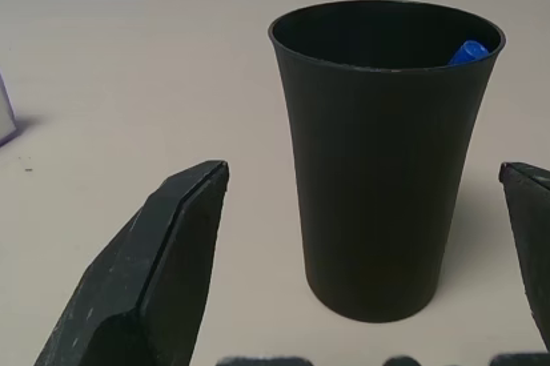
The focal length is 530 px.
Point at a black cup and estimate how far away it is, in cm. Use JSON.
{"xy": [386, 151], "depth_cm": 18.0}
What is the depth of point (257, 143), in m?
0.362
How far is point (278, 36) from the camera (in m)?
0.204
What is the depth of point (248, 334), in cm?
21.7
